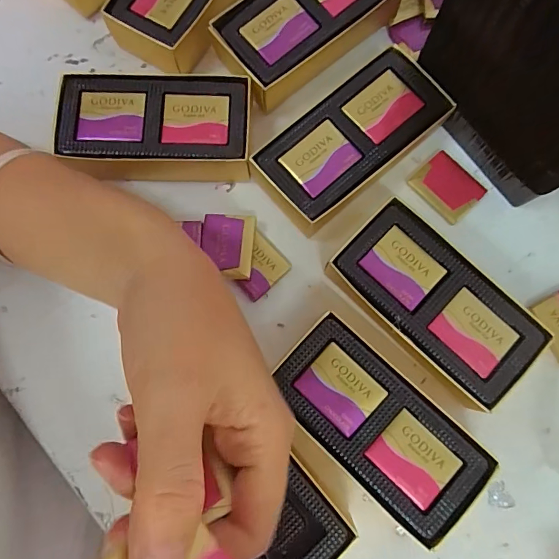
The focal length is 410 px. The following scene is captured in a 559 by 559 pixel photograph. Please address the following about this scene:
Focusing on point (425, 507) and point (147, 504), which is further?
point (425, 507)

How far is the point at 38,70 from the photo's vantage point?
0.290 meters

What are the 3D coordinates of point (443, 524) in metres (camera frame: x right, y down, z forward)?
(0.080, 0.119, 0.201)

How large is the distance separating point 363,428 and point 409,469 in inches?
1.16

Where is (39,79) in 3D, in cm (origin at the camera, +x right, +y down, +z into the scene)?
(-16.7, -13.9, 28.9)

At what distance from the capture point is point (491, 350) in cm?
21.9

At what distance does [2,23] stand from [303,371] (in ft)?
1.062

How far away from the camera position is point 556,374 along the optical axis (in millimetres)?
243

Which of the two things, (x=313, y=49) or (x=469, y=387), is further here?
(x=313, y=49)

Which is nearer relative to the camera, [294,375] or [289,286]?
[294,375]

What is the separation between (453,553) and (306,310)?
15.6 cm

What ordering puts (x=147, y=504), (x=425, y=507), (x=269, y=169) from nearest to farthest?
1. (x=147, y=504)
2. (x=425, y=507)
3. (x=269, y=169)

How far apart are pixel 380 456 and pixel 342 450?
0.019 meters

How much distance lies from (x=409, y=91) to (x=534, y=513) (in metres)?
0.252

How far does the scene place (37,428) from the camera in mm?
240

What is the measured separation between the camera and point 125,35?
26.9 centimetres

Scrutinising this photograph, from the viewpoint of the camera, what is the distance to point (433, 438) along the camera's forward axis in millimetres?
210

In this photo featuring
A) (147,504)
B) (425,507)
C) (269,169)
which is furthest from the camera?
(269,169)

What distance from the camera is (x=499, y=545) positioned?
22.8cm

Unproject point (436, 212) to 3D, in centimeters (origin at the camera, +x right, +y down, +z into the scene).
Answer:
(9.9, -4.2, 26.1)

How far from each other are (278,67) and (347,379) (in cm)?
18.8

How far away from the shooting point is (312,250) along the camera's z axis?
0.860 feet

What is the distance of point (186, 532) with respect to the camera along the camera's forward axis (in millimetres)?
112
